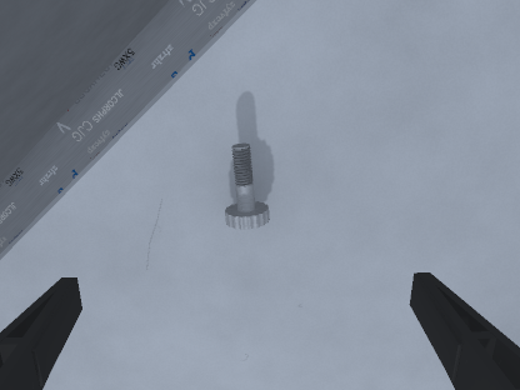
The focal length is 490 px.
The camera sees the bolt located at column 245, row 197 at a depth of 8.1 inches.
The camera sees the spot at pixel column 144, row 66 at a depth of 42.2 inches.
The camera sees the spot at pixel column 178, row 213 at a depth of 8.8 inches.
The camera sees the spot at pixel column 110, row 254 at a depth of 9.1 inches.
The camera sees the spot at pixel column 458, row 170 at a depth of 8.5 inches.
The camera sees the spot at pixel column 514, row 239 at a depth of 9.0 inches.
